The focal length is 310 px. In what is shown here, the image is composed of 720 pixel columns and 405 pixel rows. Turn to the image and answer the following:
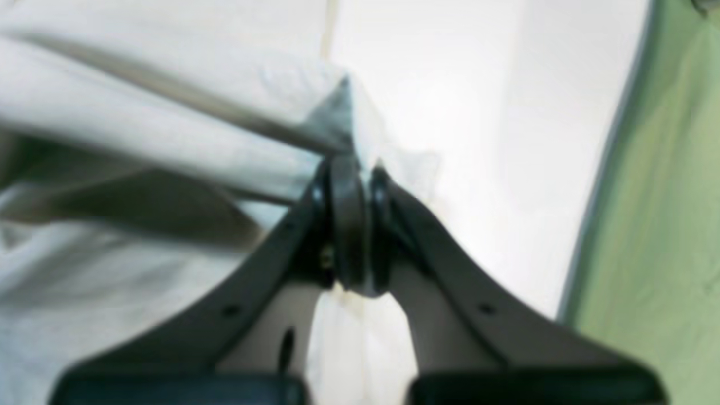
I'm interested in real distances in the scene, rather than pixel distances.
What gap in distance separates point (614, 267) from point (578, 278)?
0.032 meters

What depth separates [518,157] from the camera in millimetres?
208

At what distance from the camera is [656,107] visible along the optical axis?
9.12 inches

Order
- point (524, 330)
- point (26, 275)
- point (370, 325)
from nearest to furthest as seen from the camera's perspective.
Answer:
point (524, 330) → point (26, 275) → point (370, 325)

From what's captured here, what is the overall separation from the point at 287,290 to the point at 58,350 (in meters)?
0.141

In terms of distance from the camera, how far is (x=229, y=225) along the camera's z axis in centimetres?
14.8

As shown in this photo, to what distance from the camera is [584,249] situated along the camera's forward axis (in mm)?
218

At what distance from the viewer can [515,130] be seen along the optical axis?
0.679ft

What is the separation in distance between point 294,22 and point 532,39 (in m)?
0.158

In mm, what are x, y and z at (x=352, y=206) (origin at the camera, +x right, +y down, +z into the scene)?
(-2, 1, 93)

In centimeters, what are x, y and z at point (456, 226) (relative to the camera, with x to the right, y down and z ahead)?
(6.1, 1.5, 19.8)

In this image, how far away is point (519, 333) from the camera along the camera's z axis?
52 mm

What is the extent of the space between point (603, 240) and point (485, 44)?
0.160 meters

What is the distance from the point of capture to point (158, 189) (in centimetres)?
14.0

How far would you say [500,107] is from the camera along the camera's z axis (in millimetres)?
205

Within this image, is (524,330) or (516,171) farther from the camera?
(516,171)

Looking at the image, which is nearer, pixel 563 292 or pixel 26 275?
pixel 26 275

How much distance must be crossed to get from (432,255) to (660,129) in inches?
10.72

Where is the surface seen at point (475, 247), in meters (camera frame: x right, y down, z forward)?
(0.074, 0.029, 0.201)

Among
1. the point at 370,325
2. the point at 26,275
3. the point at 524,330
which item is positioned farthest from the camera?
the point at 370,325

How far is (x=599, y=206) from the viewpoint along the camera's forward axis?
0.221 m

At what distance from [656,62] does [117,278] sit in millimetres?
374
